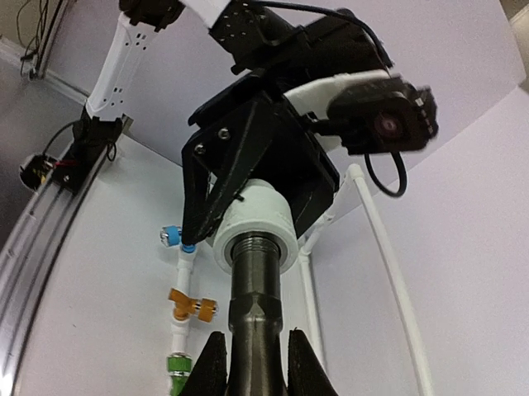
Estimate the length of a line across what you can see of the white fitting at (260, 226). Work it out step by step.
Actual size ≈ 3.2 cm
Opposite edges: (219, 227), (293, 226)
Size in the image = √((293 − 219)² + (227 − 226)²) = 74 px
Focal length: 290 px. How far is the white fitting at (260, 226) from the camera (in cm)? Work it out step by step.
Distance = focal length × actual size ÷ size in the image = 290 × 3.2 ÷ 74 = 12.5 cm
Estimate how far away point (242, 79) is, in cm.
15.8
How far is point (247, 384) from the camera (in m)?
0.070
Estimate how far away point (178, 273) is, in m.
0.570
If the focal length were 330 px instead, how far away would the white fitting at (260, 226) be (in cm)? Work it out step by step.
Distance = focal length × actual size ÷ size in the image = 330 × 3.2 ÷ 74 = 14.3 cm
